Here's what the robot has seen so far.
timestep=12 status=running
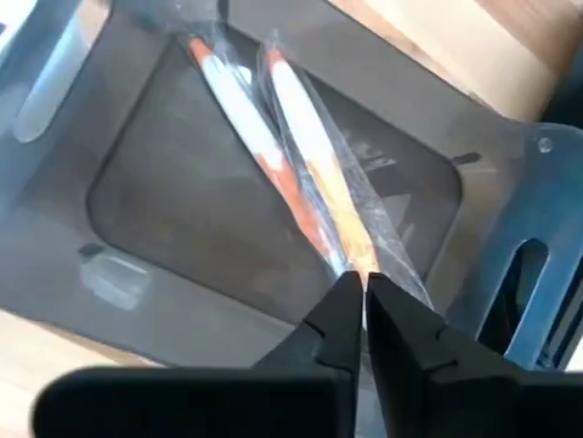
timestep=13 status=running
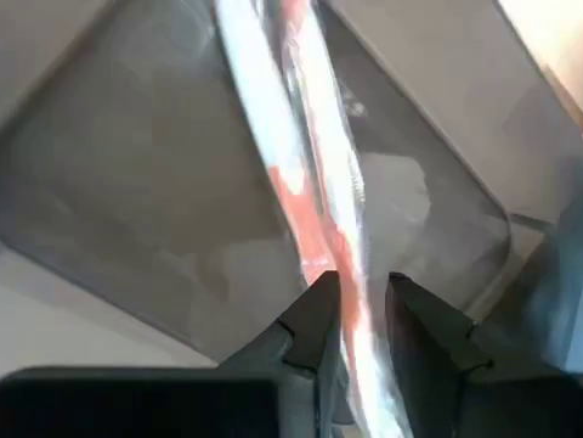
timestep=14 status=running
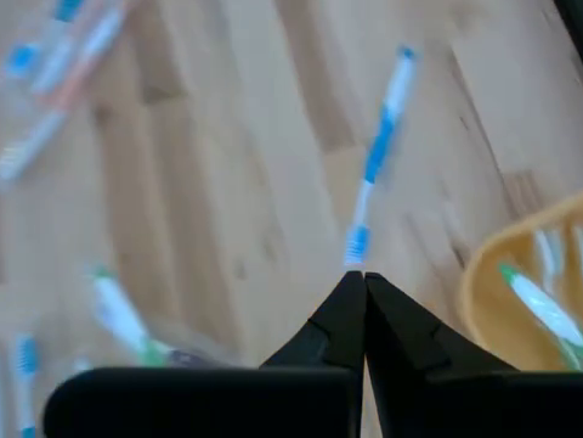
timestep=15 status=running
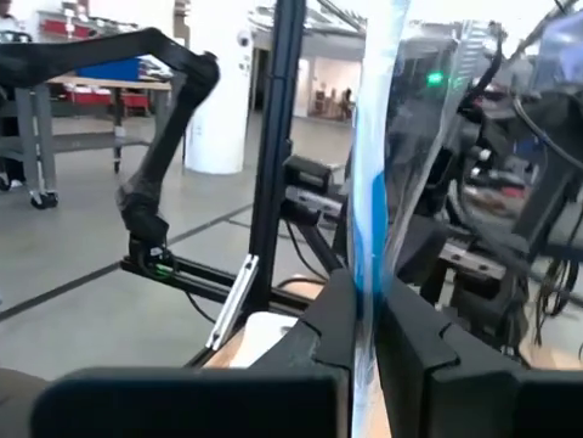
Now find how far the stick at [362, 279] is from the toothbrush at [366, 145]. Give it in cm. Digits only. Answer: 3.1
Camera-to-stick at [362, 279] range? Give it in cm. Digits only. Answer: 9.1
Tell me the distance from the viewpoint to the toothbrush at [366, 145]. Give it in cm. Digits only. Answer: 8.7
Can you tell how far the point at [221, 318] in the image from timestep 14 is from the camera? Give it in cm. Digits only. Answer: 29.8
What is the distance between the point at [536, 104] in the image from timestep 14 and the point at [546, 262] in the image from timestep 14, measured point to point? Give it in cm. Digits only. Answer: 14.1
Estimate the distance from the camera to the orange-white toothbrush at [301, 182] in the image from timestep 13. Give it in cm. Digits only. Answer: 13.0
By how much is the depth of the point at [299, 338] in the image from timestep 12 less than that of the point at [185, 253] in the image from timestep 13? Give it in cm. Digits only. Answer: 6.9
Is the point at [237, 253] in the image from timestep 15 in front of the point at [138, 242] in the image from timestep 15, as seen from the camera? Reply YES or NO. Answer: NO.
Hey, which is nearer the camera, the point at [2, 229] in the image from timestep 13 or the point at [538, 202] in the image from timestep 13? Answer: point at [2, 229] in the image from timestep 13
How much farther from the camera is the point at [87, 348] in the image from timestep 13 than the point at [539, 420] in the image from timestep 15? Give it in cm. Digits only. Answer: 10.4
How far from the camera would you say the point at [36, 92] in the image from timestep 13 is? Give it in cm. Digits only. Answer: 11.5
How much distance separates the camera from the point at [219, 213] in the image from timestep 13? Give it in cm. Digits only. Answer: 13.6
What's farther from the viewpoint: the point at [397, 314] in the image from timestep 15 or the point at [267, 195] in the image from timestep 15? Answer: point at [267, 195] in the image from timestep 15
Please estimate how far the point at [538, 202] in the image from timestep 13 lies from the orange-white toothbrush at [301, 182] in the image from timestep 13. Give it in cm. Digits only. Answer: 11.4
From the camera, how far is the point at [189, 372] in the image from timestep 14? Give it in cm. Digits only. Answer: 3.7
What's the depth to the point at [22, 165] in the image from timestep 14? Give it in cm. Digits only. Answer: 34.7
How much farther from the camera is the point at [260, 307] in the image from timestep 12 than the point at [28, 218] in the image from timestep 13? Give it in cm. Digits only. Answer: 8.2
